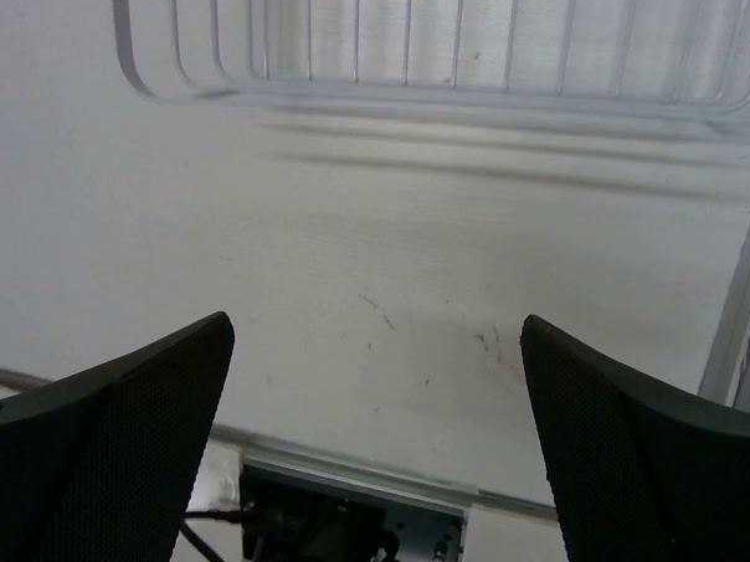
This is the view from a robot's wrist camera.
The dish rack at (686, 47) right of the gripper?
Yes.
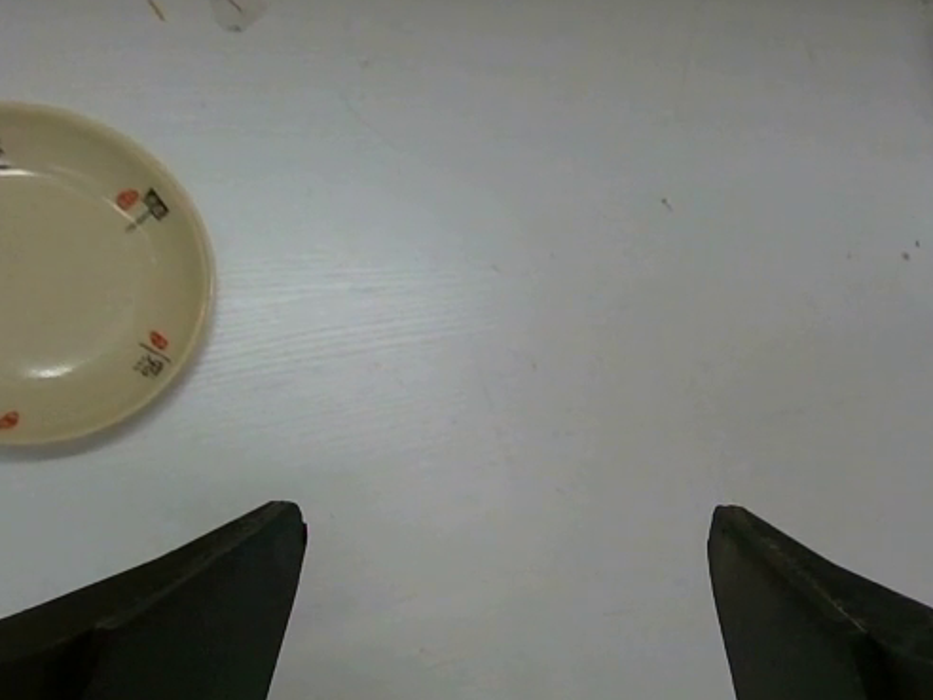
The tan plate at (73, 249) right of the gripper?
No.
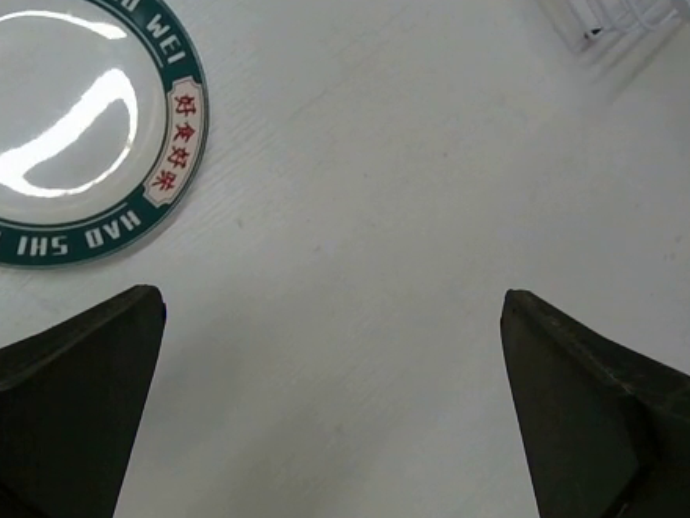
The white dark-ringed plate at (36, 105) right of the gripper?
No.
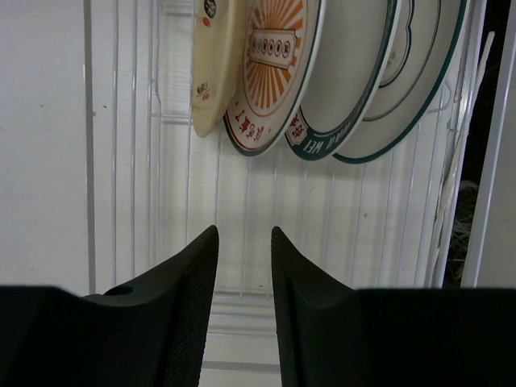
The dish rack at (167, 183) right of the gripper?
No.
